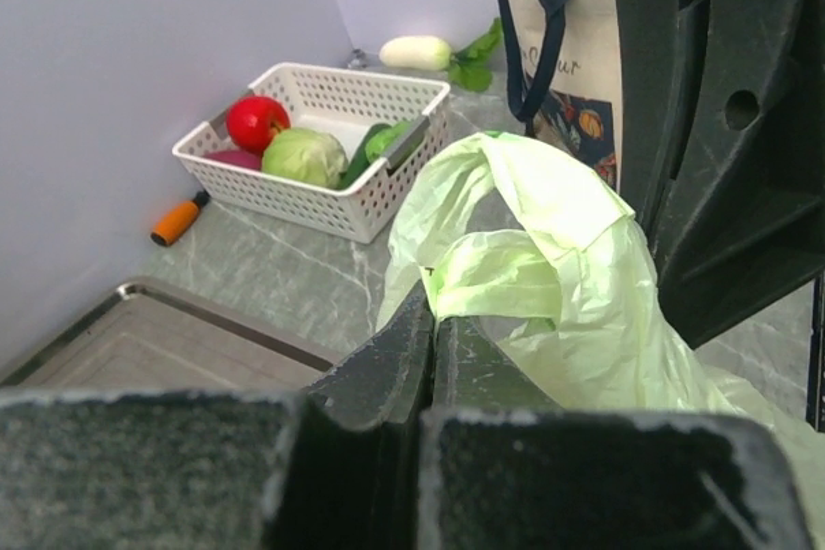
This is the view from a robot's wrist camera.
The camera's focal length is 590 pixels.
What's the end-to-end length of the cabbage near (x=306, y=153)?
Approximately 9.0 cm

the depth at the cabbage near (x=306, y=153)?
Approximately 65.6 cm

